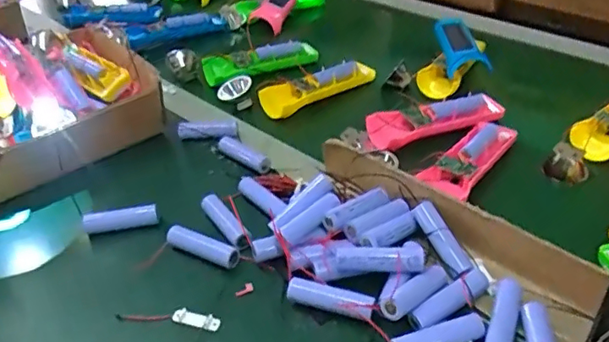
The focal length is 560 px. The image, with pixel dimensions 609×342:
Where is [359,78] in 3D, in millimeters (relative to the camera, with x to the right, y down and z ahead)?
(70, -117, 702)

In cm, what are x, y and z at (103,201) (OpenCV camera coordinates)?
(-19.8, 3.0, 55.0)

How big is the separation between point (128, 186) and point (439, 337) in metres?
0.339

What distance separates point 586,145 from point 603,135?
0.034 m

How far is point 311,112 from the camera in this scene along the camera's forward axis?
715 mm

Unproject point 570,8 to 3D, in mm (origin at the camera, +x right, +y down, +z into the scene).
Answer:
(378, -231, 793)

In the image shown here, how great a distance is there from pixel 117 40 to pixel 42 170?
0.227m

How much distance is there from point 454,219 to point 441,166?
0.092 metres

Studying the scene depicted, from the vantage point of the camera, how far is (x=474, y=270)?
1.382 ft

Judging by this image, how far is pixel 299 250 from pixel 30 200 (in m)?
0.293

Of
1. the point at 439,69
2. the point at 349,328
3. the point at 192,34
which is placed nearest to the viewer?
the point at 349,328

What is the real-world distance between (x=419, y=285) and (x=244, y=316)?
0.135 meters

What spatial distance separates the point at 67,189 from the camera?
1.854 ft

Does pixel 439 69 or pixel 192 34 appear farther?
pixel 192 34

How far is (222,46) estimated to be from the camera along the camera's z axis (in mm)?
903

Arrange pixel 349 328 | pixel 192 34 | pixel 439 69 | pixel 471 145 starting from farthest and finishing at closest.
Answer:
pixel 192 34 → pixel 439 69 → pixel 471 145 → pixel 349 328

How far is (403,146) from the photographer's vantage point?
58.7cm

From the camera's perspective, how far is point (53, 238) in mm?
514

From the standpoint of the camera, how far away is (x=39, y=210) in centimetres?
54.7

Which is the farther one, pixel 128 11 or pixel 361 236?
pixel 128 11

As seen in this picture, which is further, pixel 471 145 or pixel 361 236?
pixel 471 145

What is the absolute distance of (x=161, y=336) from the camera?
41.7 centimetres

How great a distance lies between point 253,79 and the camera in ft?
2.267
